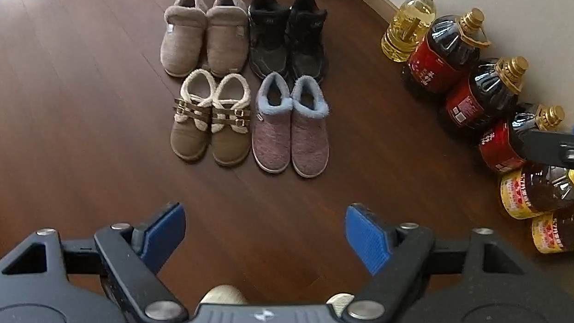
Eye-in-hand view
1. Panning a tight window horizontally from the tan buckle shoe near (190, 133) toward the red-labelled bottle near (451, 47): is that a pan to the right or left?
Right.
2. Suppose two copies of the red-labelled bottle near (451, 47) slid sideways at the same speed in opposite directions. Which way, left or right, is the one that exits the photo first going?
Right.
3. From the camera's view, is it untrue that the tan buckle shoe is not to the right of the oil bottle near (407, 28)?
No.
